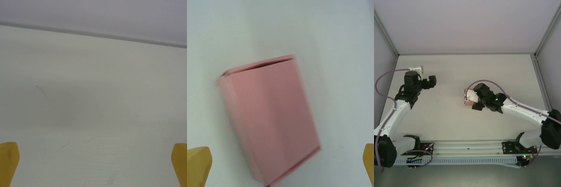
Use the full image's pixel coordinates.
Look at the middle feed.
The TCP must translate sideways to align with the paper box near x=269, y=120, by 19 mm left.
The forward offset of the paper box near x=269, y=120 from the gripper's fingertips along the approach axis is 89 mm.
